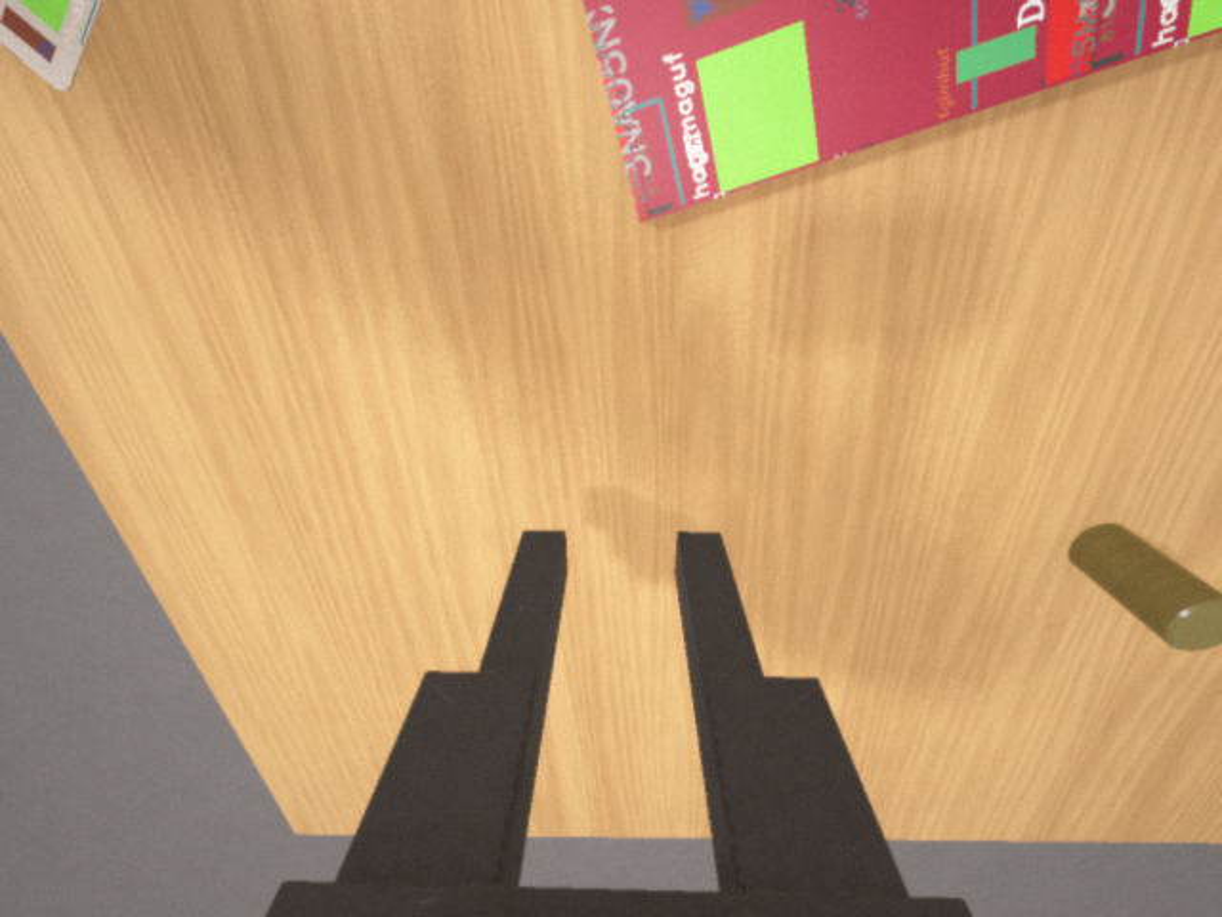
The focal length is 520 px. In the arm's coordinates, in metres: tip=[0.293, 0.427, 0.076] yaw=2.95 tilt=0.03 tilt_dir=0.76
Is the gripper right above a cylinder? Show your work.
Cylinder: at (1150, 587)
Going straight down, the gripper lands at: (624, 481)
Error right in the image ≈ 0.187 m
Error up in the image ≈ -0.020 m
Image right, in the arm's axes = (cos(yaw), sin(yaw)) = (cos(2.95), sin(2.95)) = (-0.982, 0.190)
Image up, in the arm's axes = (-sin(yaw), cos(yaw)) = (-0.190, -0.982)
Move = error right × image right + error up × image up = 0.187 × (-0.982, 0.190) + (-0.020) × (-0.190, -0.982) = (-0.180, 0.055) m
Goal = tip + move = (0.293, 0.427) + (-0.180, 0.055) = (0.113, 0.482) m
Distance to move = √((-0.180)² + 0.055²) = 0.188 m
Lined up (within 0.02 m)? 0.188 ≥ 0.02, so no
